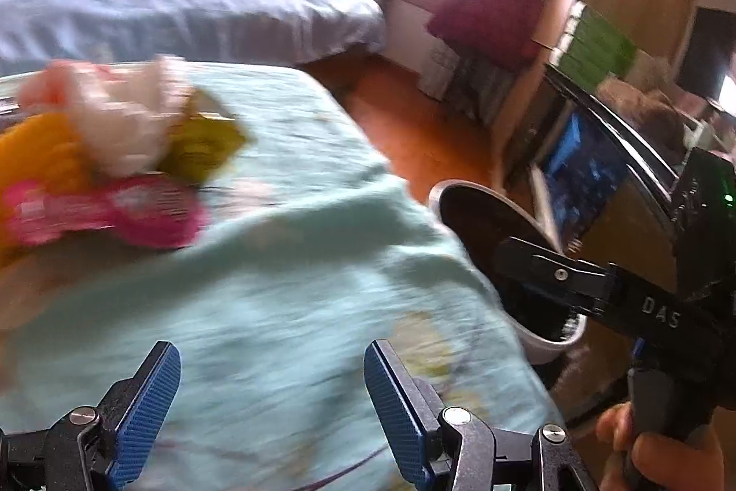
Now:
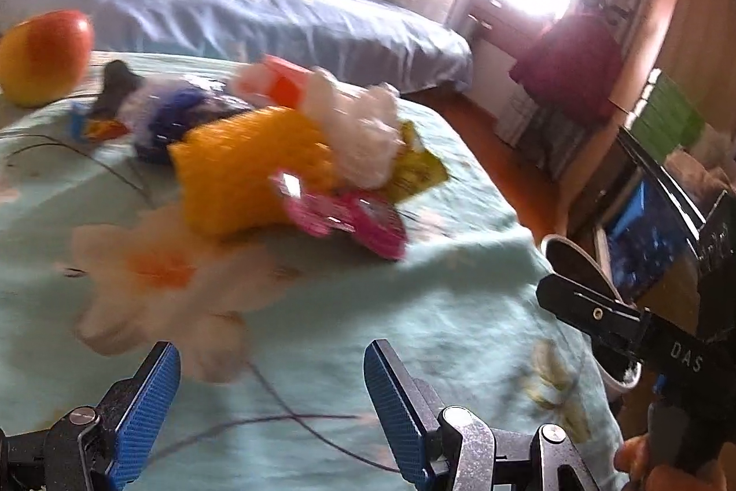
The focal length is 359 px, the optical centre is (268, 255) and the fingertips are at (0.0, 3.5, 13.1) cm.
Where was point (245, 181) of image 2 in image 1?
out of view
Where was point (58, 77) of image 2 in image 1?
out of view
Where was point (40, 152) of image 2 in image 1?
out of view
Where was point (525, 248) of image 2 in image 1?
[385, 203]
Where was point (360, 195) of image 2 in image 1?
[127, 184]
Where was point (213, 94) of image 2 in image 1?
[1, 115]
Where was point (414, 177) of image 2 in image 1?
[205, 148]
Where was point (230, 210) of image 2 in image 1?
out of view
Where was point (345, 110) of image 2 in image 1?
[97, 99]
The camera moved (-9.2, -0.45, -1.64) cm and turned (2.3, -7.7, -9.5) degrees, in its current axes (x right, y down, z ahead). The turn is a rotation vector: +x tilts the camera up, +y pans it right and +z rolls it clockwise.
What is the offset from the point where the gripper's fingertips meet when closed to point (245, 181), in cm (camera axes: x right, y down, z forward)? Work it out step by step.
Same point in image 1: out of view, so can't triangulate
Depth by eye ≈ 15.8 cm
Right of the camera = (x − centre x) × depth ÷ focal length = (245 − 268) × 15.8 ÷ 359 = -1.0 cm
Down from the camera = (y − centre y) × depth ÷ focal length = (181 − 255) × 15.8 ÷ 359 = -3.3 cm
Offset = (right, down, depth) − fingertips = (-1.0, -3.3, 15.8) − (0.0, 3.5, 13.1) = (-1.0, -6.8, 2.7) cm
Would closing now pinch that exact spot? no
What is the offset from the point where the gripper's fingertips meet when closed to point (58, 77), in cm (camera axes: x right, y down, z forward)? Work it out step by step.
Same point in image 1: out of view, so can't triangulate
Depth by eye ≈ 22.5 cm
Right of the camera ≈ -16.8 cm
Down from the camera ≈ -14.2 cm
Offset = (right, down, depth) − fingertips = (-16.8, -14.2, 22.5) − (0.0, 3.5, 13.1) = (-16.8, -17.7, 9.4) cm
Would closing now pinch that exact spot? no
